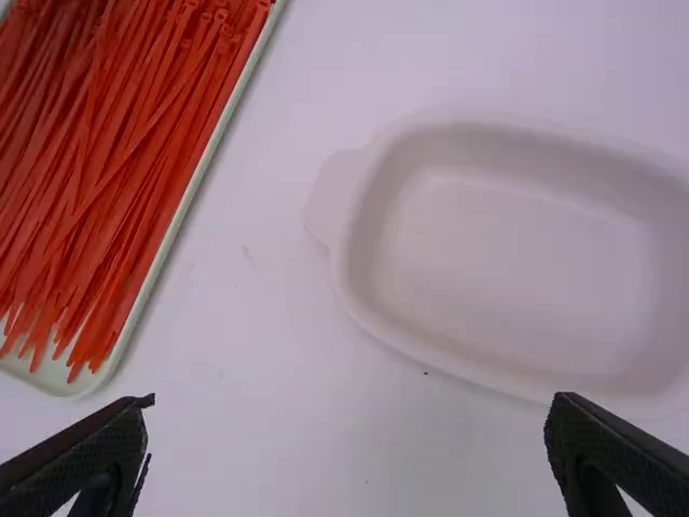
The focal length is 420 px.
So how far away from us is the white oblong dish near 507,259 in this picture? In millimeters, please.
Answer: 256 mm.
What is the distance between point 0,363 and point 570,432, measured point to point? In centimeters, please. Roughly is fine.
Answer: 36 cm.
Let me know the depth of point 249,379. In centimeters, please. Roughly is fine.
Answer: 27 cm.
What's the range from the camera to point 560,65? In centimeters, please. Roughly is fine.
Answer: 29 cm.
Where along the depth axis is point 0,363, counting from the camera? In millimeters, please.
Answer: 295 mm.
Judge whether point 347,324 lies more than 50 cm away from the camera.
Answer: No.
